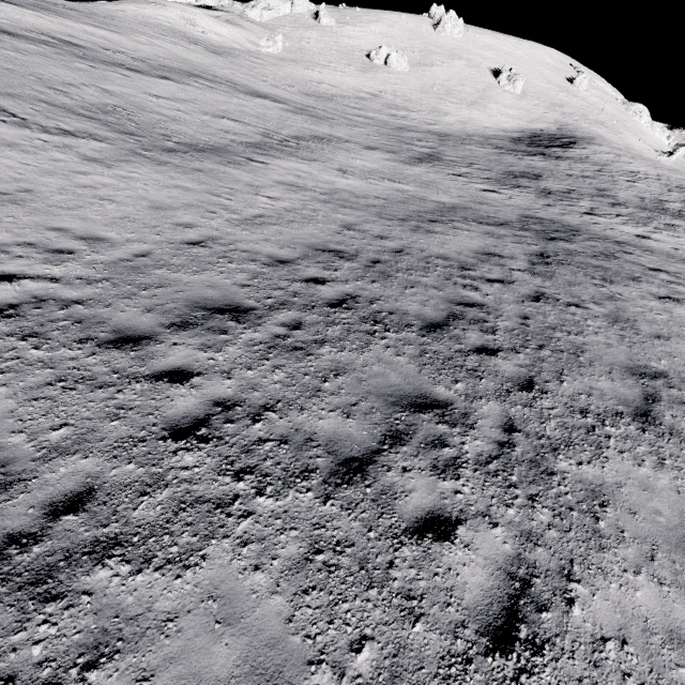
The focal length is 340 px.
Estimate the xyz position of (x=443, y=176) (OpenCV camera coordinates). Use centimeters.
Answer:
(620, -1020, 2098)

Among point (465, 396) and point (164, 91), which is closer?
point (465, 396)

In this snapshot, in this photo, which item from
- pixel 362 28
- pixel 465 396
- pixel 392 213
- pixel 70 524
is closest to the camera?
pixel 70 524

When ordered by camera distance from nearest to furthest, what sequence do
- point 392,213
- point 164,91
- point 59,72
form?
1. point 392,213
2. point 59,72
3. point 164,91

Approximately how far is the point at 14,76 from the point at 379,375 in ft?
68.6

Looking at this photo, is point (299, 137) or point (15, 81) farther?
point (299, 137)

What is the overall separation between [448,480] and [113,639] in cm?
376

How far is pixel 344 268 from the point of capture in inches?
356

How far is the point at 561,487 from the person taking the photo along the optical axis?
4750mm

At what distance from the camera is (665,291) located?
11.7 meters

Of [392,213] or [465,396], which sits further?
[392,213]

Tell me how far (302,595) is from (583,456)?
4.61 meters

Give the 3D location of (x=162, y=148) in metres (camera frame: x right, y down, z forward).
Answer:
(-7.16, -7.71, 13.59)

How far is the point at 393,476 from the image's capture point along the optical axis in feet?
14.5

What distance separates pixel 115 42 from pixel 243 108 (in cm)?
1678

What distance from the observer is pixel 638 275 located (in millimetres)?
12531

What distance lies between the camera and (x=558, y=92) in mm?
74625

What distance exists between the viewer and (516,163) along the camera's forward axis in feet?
98.4

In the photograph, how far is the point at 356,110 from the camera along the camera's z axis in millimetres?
42094

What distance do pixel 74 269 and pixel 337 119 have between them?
31781 mm

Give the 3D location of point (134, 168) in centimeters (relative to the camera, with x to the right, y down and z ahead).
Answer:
(-695, -581, 1144)

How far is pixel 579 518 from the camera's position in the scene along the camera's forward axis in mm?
4422

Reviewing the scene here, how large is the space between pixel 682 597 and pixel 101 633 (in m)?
5.96
